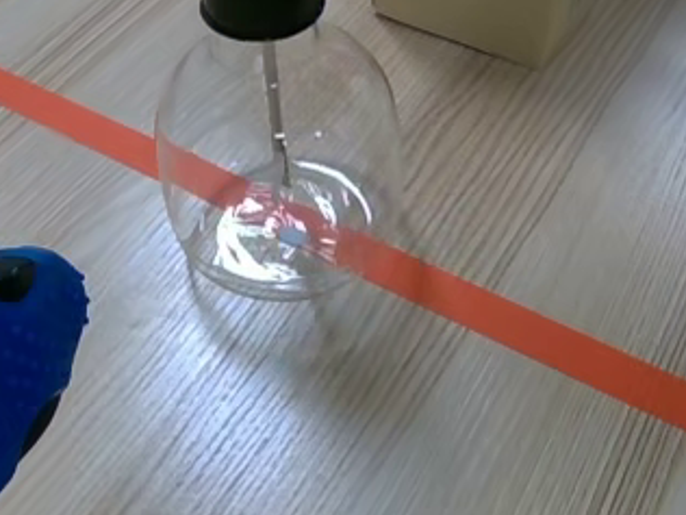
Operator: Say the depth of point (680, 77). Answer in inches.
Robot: 16.3 inches
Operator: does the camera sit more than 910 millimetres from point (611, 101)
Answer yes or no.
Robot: no
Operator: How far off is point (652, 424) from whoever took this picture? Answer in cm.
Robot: 30.6 centimetres
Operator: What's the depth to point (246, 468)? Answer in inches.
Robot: 11.9 inches
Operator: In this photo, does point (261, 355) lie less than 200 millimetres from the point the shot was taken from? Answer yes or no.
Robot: no
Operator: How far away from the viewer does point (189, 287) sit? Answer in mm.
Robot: 351 millimetres
